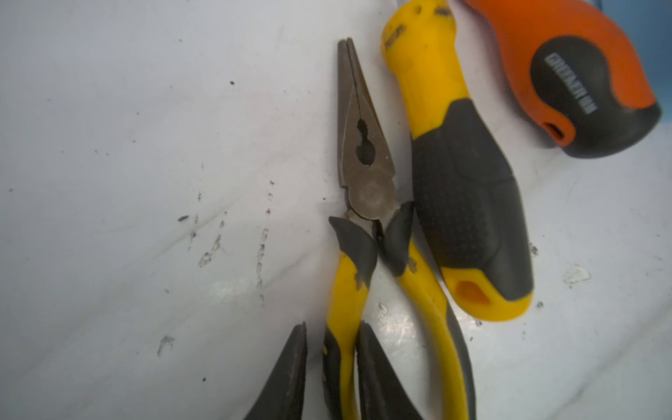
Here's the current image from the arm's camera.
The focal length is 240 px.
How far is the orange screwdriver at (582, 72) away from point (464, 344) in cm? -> 10.2 cm
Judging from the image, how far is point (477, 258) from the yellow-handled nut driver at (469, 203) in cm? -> 1.7 cm
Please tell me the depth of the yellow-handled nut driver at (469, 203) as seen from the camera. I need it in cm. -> 7.4 cm
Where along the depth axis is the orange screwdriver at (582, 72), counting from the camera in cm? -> 8.4 cm
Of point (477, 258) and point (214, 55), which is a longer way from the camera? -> Point (214, 55)
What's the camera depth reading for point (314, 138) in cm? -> 10.0 cm
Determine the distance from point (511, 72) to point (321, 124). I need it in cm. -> 8.2 cm
